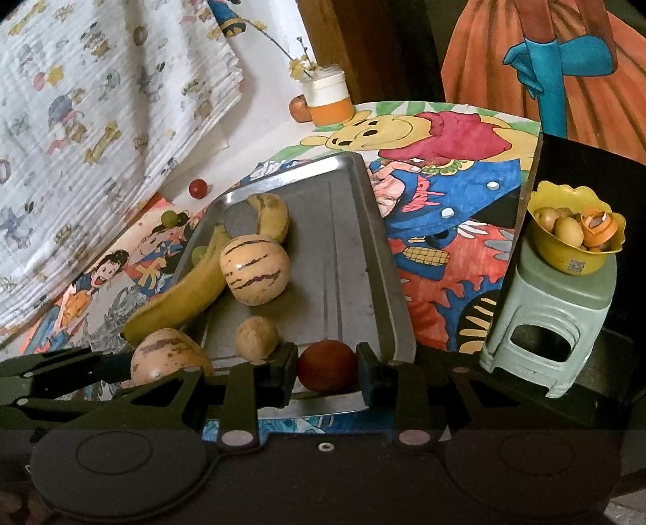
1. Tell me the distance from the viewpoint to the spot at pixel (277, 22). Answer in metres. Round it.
0.46m
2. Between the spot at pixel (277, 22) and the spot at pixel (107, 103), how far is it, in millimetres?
397mm
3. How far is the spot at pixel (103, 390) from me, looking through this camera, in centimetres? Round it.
20cm
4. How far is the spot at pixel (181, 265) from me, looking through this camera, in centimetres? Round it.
29cm
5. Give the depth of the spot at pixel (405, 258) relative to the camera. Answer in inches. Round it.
9in
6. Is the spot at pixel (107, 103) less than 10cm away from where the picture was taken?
no
